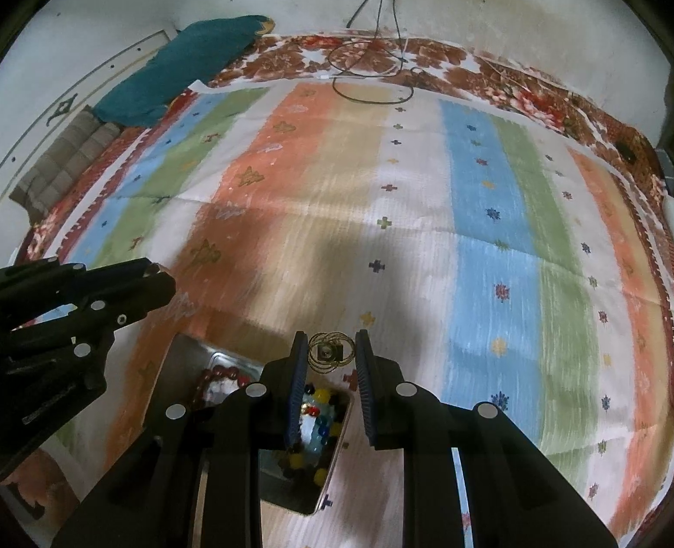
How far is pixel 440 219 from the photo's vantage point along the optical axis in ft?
0.95

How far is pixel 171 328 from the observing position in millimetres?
230

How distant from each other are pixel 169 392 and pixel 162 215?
259mm

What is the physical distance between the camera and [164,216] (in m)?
0.31

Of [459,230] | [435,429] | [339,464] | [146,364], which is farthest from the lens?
[459,230]

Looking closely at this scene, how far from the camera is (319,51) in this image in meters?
0.58

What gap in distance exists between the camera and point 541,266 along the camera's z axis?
10.14 inches

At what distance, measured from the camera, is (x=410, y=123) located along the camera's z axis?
40.0 cm

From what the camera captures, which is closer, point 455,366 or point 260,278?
point 455,366

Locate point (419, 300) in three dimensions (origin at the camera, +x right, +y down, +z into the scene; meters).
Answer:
(0.079, 0.025, 0.246)

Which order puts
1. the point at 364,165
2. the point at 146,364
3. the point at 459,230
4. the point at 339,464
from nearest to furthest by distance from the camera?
the point at 339,464 → the point at 146,364 → the point at 459,230 → the point at 364,165

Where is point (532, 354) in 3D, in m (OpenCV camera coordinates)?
(0.201, 0.082, 0.211)

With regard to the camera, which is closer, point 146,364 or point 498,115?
point 146,364

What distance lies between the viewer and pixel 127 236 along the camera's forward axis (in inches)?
12.00

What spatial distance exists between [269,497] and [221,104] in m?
0.70

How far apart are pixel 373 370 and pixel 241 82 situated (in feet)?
2.50

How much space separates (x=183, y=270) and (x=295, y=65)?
2.114ft

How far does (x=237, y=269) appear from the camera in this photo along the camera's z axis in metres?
0.27

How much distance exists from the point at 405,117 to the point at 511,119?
289 mm

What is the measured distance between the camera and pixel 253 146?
0.38 meters

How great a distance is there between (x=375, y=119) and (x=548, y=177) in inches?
13.05

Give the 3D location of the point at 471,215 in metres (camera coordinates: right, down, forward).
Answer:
(0.167, -0.073, 0.295)

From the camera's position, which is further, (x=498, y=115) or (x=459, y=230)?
(x=498, y=115)
